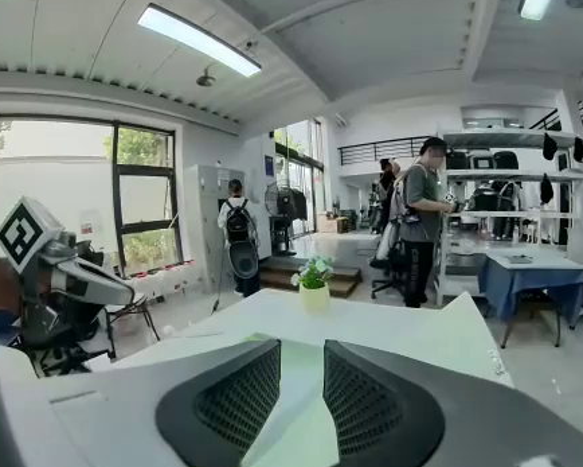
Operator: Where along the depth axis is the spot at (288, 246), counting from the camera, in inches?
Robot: about 171.8 in
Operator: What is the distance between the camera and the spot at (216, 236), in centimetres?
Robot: about 294.8 cm
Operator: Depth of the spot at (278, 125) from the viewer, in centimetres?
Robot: about 331.2 cm
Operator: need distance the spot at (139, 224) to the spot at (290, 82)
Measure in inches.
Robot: about 116.1 in
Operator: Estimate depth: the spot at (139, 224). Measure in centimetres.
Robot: about 261.9 cm
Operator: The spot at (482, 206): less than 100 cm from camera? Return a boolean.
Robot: false
